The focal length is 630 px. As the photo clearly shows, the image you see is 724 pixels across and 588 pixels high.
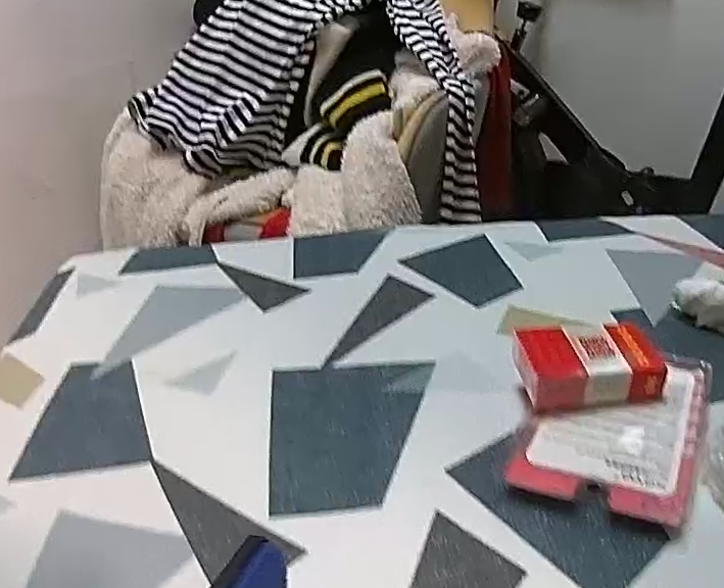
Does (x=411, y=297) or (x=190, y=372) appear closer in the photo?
(x=190, y=372)

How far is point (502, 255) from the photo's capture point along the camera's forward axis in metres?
0.616

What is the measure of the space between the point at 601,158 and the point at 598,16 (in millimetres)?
565

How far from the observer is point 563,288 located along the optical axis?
1.774 ft

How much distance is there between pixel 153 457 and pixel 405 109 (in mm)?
580

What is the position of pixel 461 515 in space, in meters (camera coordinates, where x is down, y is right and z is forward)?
(0.117, 0.050, 0.317)

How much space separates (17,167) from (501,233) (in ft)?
2.785

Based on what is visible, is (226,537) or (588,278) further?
(588,278)

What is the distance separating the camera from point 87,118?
3.490 ft

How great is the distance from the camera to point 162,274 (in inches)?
24.95

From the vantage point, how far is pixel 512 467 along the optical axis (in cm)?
32.8

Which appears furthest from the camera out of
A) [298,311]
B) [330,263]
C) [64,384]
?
[330,263]

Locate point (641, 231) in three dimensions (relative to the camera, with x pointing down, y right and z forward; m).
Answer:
(-0.076, 0.310, 0.657)

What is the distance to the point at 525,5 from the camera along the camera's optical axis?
117.3 cm

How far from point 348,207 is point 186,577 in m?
0.583

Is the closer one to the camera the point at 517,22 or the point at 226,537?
the point at 226,537

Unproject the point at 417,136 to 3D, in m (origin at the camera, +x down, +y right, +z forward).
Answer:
(-0.206, 0.066, 0.803)

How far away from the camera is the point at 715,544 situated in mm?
270

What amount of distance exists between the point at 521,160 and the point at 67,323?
39.44 inches

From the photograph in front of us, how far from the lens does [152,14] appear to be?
109.3 centimetres

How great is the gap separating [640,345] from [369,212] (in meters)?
0.475

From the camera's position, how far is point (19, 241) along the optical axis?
1.021 metres

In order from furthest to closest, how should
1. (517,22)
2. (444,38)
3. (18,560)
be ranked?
(517,22)
(444,38)
(18,560)
